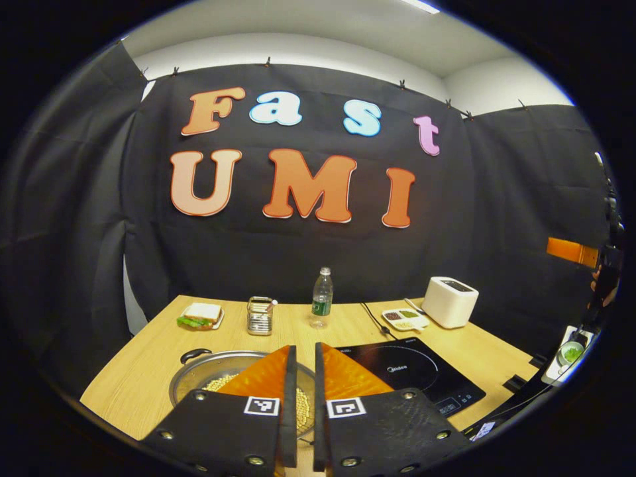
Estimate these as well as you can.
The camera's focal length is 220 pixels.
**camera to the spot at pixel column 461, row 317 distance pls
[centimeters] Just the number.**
54.9

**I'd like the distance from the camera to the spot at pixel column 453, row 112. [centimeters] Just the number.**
88.0

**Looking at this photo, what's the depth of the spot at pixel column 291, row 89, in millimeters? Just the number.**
741

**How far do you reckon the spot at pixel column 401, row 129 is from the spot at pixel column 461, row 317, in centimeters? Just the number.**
94.9

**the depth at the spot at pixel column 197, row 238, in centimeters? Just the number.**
80.0

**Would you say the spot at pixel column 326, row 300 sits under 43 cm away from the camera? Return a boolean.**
False

